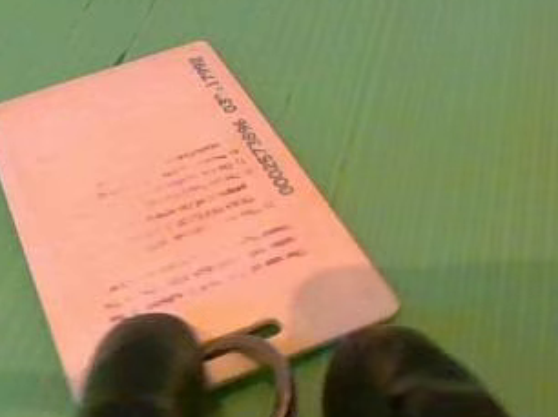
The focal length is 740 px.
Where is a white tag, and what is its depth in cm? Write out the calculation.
Location: (157, 195)
Endpoints: (31, 267), (306, 175)
Apparent size = √((306 - 31)² + (267 - 175)²) = 290 px
Actual size ≈ 5.1 cm
Depth = focal length × actual size / apparent size = 740 × 5.1 / 290 = 13.0 cm
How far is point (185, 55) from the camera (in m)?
0.16
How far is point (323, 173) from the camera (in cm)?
13.6
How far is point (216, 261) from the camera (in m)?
0.12
